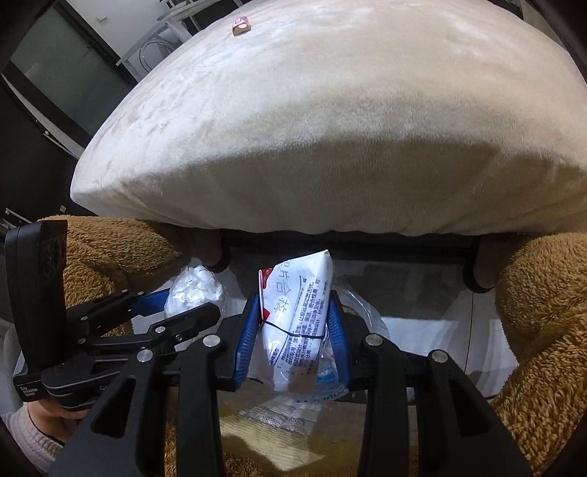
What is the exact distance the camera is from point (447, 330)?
40.3cm

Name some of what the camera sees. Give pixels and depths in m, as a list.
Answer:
- white printed packet (295, 312): 0.103 m

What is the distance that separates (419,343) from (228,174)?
0.513 m

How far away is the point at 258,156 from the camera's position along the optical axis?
6.87 inches

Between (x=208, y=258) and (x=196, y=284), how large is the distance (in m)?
0.418

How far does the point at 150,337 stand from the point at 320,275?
0.104m

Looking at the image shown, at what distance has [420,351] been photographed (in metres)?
0.413

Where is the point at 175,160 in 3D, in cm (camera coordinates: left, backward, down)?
(11.9, -20.2, -8.7)

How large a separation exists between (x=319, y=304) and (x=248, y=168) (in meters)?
0.138

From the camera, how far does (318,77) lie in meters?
0.139

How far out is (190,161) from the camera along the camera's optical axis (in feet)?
0.645

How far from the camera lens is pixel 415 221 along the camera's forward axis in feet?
0.706

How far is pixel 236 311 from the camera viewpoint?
623mm

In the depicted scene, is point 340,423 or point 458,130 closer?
point 458,130

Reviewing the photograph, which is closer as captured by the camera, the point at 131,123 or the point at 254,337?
the point at 254,337

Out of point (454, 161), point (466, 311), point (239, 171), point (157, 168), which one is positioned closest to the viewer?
point (454, 161)

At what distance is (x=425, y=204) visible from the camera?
180 millimetres

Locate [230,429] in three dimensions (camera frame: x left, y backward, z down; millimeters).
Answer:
(73, -197, 225)
